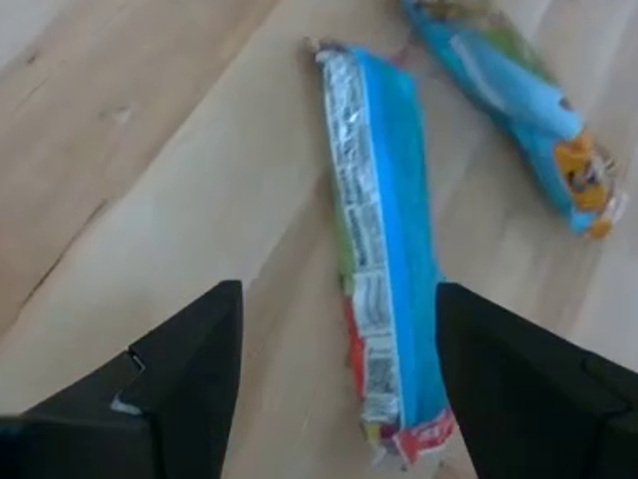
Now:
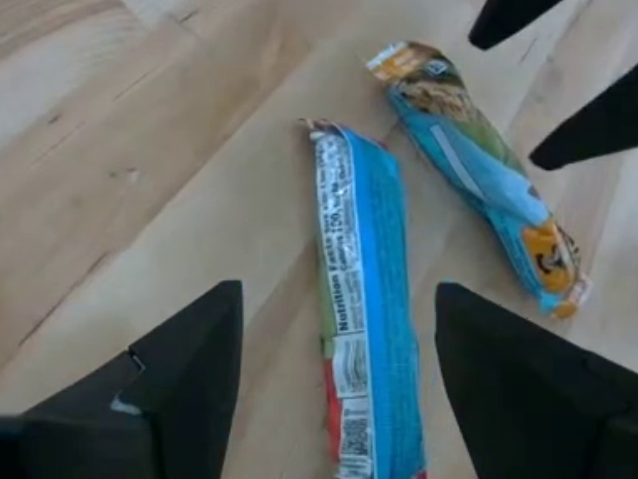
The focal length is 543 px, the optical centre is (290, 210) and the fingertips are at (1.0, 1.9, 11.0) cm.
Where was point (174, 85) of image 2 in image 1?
[162, 10]
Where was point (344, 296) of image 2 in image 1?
[363, 231]
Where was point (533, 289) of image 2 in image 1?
[564, 209]
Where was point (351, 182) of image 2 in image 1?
[364, 107]
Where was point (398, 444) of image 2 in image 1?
[423, 383]
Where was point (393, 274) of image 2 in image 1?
[413, 204]
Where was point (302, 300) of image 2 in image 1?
[319, 235]
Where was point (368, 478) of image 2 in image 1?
[395, 416]
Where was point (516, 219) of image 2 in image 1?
[546, 135]
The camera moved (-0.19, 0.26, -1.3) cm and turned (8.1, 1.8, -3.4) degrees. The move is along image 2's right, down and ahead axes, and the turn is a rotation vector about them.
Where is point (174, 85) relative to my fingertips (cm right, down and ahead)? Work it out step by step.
Same point in image 1: (162, 10)
Lens distortion: small
Corrected for the turn = (162, 10) rotated by (-8.1, -1.8, 3.4) degrees = (159, 85)
Disparity in x = 159 - 174 = -15 px
Pixels from centre = 159 - 290 = -131 px
Depth = (focal length · move right - pixels from centre · move ahead) / disparity = (543 · (-0.19) - (-131) · (-1.3)) / (-15) = (-103.17 - 170.3) / (-15) = -273.47 / (-15) = 18.2 cm
Right of the camera = (x - centre x) · depth / focal length = (174 - 290) · 18.2 / 543 = -3.9 cm
Down from the camera = (y - centre y) · depth / focal length = (85 - 210) · 18.2 / 543 = -4.2 cm
Offset = (right, down, depth) - fingertips = (-3.9, -4.2, 18.2) - (1.0, 1.9, 11.0) = (-4.9, -6.1, 7.2) cm
Between the fingers? no
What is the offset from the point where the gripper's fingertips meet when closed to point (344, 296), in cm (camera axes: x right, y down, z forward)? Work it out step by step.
Same point in image 1: (363, 231)
Lens distortion: small
Corrected for the turn = (363, 231) rotated by (-8.1, -1.8, 3.4) degrees = (343, 312)
Disparity in y = 312 - 296 = 16 px
Pixels from centre = 312 - 210 = 102 px
Depth = (focal length · move down - pixels from centre · move ahead) / disparity = (543 · 0.26 - 102 · (-1.3)) / 16 = (141.18 - (-132.6)) / 16 = 273.78 / 16 = 17.1 cm
Right of the camera = (x - centre x) · depth / focal length = (344 - 290) · 17.1 / 543 = 1.7 cm
Down from the camera = (y - centre y) · depth / focal length = (296 - 210) · 17.1 / 543 = 2.7 cm
Offset = (right, down, depth) - fingertips = (1.7, 2.7, 17.1) - (1.0, 1.9, 11.0) = (0.7, 0.8, 6.1) cm
Between the fingers? no
